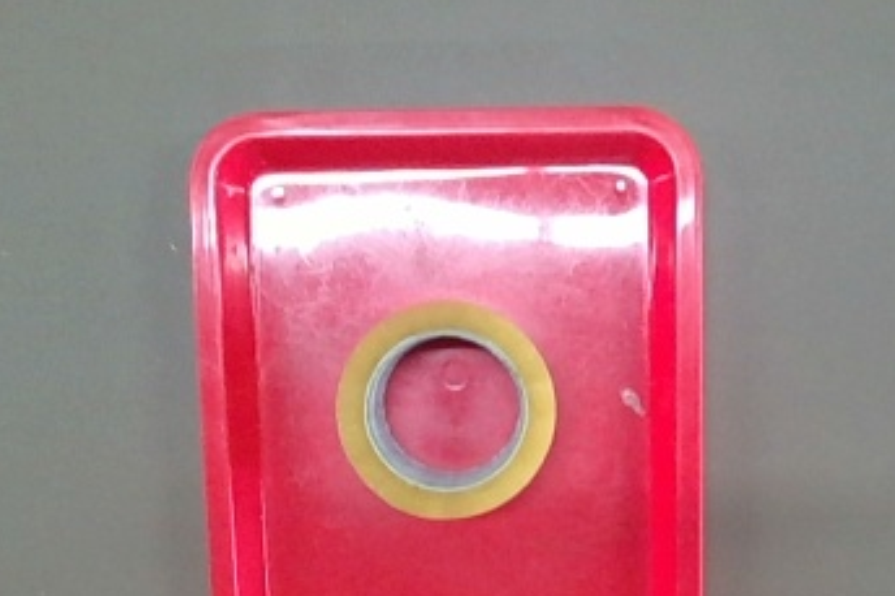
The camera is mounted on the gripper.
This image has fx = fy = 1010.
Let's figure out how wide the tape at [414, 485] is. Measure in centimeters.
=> Roughly 11.1 cm
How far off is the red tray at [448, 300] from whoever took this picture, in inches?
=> Roughly 21.8 in
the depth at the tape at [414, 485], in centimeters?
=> Roughly 51.6 cm
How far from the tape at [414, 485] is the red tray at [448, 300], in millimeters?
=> Roughly 108 mm
